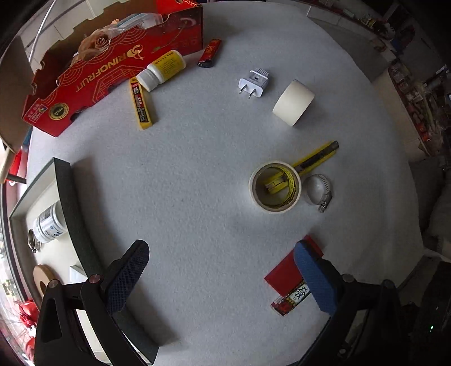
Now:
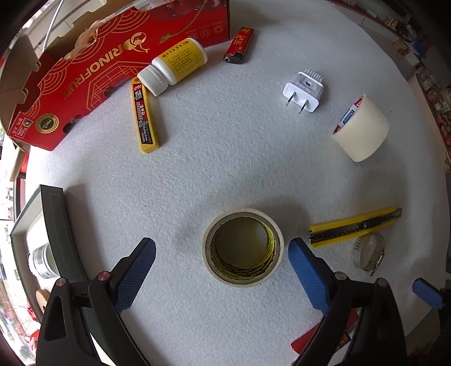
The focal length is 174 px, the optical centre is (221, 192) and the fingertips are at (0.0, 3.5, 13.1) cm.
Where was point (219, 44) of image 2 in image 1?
[195, 53]
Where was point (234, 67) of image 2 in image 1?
[205, 70]
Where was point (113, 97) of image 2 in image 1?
[114, 93]
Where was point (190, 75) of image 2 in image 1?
[174, 77]
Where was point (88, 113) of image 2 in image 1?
[93, 105]
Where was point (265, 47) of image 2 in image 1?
[229, 53]
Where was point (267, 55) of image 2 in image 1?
[230, 59]
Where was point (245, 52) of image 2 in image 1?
[213, 58]
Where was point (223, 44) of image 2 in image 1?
[198, 53]
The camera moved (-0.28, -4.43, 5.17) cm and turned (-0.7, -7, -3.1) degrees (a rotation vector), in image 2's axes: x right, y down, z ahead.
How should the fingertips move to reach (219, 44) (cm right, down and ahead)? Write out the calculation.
In image 1: (195, 53)
Lens distortion: too large to triangulate
Depth ~ 14.4 cm
Right of the camera ~ -0.2 cm
Down from the camera ~ -16.8 cm
From the fingertips = (right, down, depth) - fingertips = (-0.2, -16.8, 14.4) - (0.0, 3.5, 13.1) = (-0.2, -20.3, 1.3) cm
Would the fingertips close on that exact spot? no
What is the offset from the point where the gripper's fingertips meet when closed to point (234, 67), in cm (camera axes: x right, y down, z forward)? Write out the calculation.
In image 1: (205, 70)
Lens distortion: too large to triangulate
Depth ~ 13.6 cm
Right of the camera ~ 1.3 cm
Down from the camera ~ -12.1 cm
From the fingertips = (right, down, depth) - fingertips = (1.3, -12.1, 13.6) - (0.0, 3.5, 13.1) = (1.3, -15.6, 0.5) cm
Would the fingertips close on that exact spot? no
